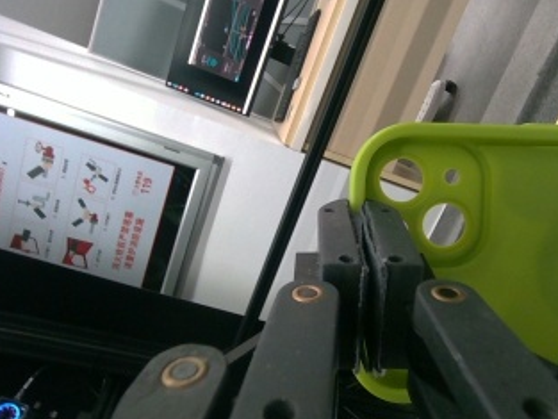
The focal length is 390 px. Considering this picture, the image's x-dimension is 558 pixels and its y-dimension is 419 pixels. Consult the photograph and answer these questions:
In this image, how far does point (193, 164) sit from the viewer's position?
4.283ft

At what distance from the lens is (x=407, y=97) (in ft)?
4.414

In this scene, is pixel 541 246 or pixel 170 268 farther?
pixel 170 268

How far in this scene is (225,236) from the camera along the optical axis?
4.609 ft

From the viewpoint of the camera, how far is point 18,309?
1.175 metres

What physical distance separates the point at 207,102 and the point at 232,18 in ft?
1.146

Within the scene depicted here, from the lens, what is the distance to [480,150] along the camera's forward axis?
92mm

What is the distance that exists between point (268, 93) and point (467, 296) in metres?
2.042

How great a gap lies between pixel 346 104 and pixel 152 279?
92.3 centimetres

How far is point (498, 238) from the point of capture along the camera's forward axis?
94mm

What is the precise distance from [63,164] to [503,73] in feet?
5.381

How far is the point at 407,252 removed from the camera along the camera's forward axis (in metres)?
0.076

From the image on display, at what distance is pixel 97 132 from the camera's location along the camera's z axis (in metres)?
1.258

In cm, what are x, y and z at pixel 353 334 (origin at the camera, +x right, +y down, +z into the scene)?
(1.5, 2.6, 7.8)

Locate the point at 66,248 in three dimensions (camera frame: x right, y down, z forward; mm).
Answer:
(-706, 132, 1366)

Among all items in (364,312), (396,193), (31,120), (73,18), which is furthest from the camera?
(73,18)

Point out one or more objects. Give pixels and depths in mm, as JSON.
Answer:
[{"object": "monitor", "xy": [229, 45], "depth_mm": 1617}]

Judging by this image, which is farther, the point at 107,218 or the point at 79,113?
the point at 107,218
